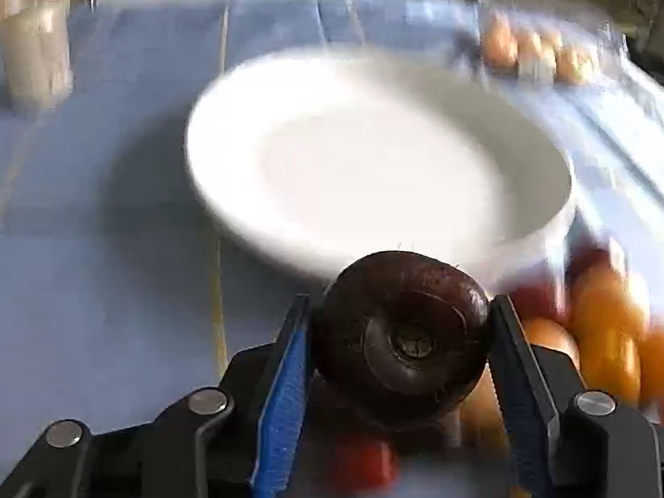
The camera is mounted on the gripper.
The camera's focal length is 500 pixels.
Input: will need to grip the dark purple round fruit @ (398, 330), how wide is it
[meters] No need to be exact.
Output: 0.04 m
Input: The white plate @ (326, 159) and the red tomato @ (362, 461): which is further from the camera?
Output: The white plate
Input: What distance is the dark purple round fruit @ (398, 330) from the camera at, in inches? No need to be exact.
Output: 4 in
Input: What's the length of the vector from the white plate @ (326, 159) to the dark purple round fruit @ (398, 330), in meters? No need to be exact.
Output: 0.25 m
